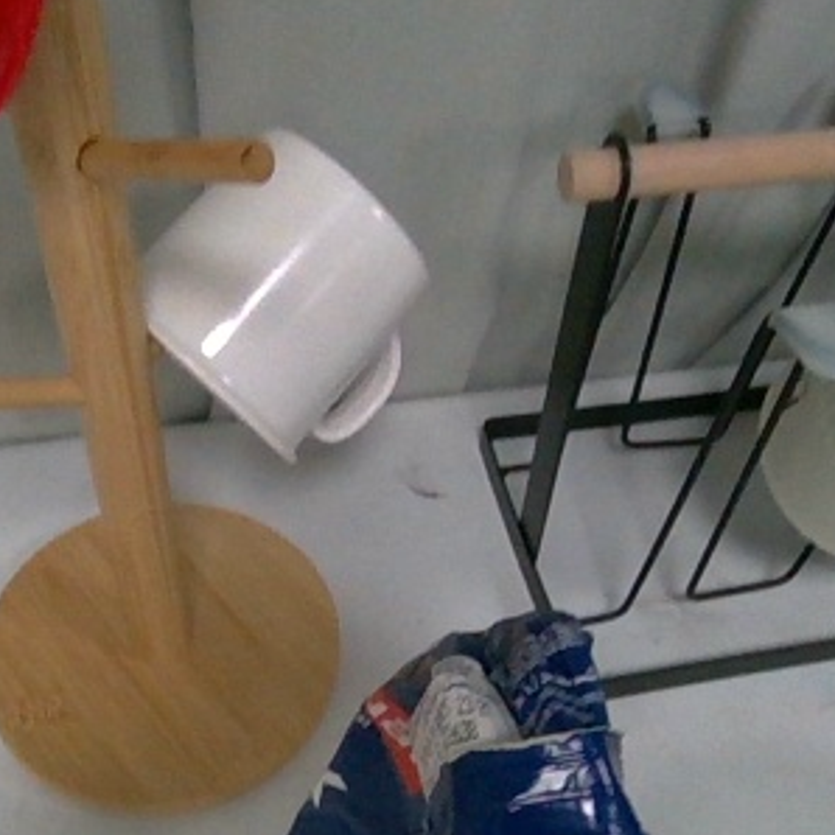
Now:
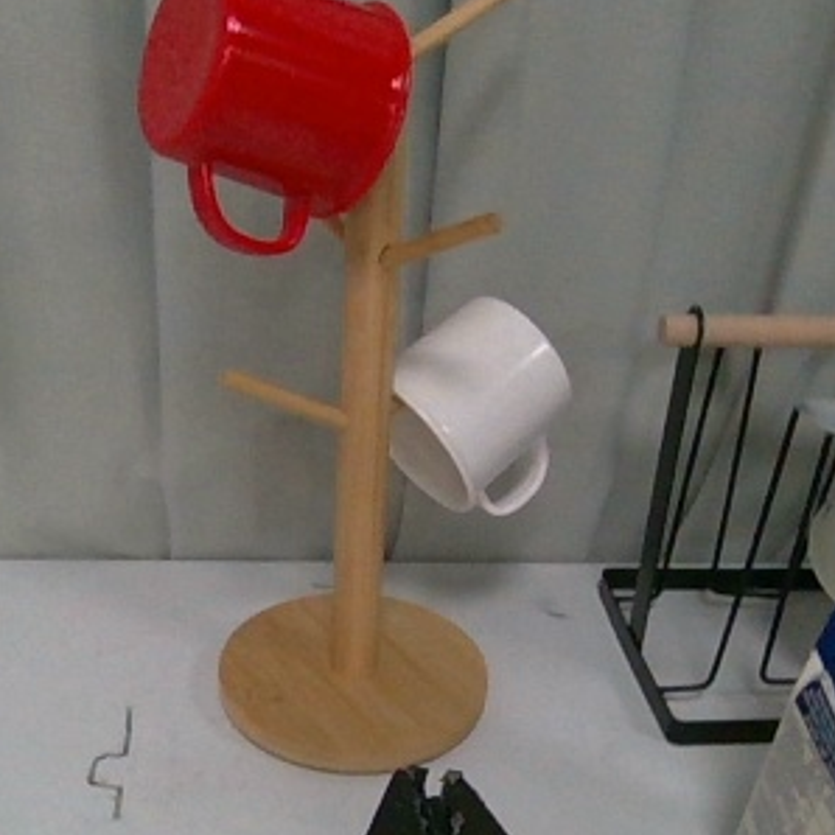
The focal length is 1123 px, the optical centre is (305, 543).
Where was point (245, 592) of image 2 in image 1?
[17, 508]
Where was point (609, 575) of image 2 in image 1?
[494, 428]
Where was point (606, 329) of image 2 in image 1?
[479, 127]
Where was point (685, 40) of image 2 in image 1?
out of view
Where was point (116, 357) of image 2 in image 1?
out of view
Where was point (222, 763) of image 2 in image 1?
out of view
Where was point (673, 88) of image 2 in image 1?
out of view
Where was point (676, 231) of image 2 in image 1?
out of view
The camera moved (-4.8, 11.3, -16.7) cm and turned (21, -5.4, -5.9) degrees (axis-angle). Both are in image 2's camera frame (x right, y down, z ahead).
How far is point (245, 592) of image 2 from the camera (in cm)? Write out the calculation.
Same point in image 1: (17, 508)
Lens distortion: small
With the camera's turn undone = (17, 508) rotated by (-21, 5.4, 5.9) degrees = (100, 904)
Parallax in y = 904 - 592 = 312 px
Pixels from centre = 904 - 543 = 361 px
Depth = (focal length * move down - pixels from centre * move ahead) / parallax = (1123 * 11.3 - 361 * (-16.7)) / 312 = (12689.9 - (-6028.7)) / 312 = 18718.6 / 312 = 60.0 cm
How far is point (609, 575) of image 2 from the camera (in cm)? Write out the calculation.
Same point in image 1: (494, 428)
Lens distortion: small
With the camera's turn undone = (494, 428) rotated by (-21, 5.4, 5.9) degrees = (604, 876)
Parallax in y = 876 - 575 = 301 px
Pixels from centre = 876 - 543 = 333 px
Depth = (focal length * move down - pixels from centre * move ahead) / parallax = (1123 * 11.3 - 333 * (-16.7)) / 301 = (12689.9 - (-5561.1)) / 301 = 18251 / 301 = 60.6 cm
